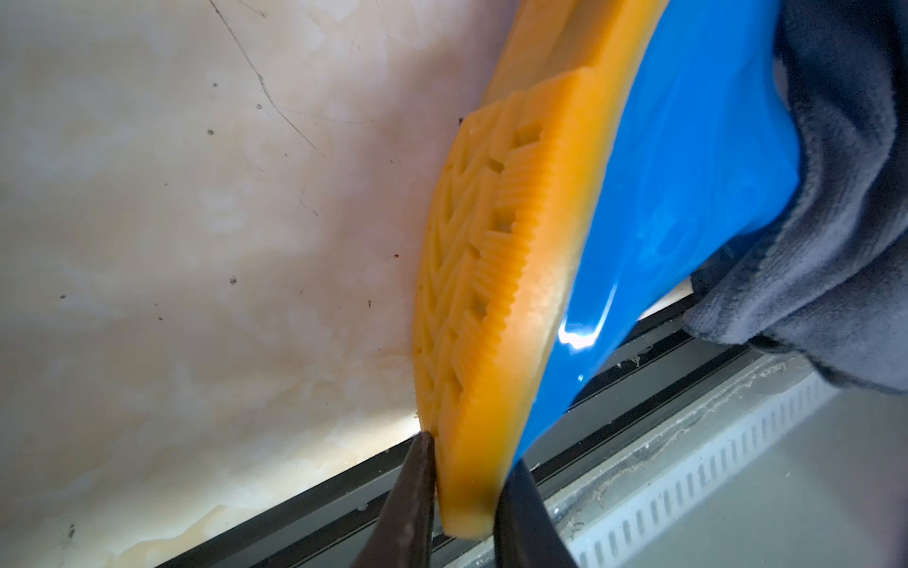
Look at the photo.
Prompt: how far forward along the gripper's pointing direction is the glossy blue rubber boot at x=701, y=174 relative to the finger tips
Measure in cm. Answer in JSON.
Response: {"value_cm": 2.0}

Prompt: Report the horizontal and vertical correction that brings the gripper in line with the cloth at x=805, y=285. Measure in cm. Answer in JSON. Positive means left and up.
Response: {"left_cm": -13.5, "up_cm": 2.9}

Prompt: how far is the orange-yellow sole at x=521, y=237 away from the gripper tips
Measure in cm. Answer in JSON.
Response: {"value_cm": 7.1}

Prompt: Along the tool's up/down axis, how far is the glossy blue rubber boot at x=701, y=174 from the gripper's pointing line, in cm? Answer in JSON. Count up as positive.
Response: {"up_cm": 7.3}

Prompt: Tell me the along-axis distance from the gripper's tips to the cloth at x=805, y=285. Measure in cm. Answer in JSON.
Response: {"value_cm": 4.5}

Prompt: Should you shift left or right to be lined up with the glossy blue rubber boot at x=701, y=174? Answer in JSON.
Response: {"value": "right"}

